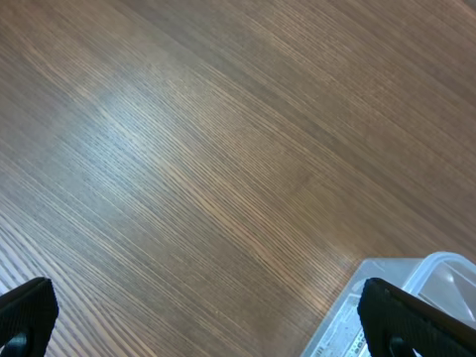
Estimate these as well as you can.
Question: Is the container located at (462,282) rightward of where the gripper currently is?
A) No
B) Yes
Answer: B

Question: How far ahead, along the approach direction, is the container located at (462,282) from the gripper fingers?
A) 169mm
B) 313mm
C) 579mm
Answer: A

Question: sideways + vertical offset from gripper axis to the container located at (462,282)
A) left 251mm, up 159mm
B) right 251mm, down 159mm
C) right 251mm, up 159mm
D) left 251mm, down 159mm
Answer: B

